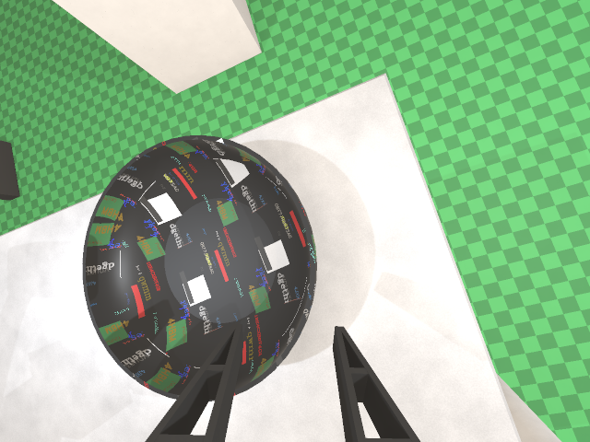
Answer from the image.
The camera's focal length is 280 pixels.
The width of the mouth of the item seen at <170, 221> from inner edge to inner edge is 15.4 centimeters.
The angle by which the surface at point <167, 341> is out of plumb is 50°.
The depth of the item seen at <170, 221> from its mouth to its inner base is 3.8 centimeters.
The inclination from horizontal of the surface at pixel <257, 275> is 0°.
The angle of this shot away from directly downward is 15°.
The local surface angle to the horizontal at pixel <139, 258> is 33°.
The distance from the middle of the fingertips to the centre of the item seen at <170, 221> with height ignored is 7.8 centimeters.
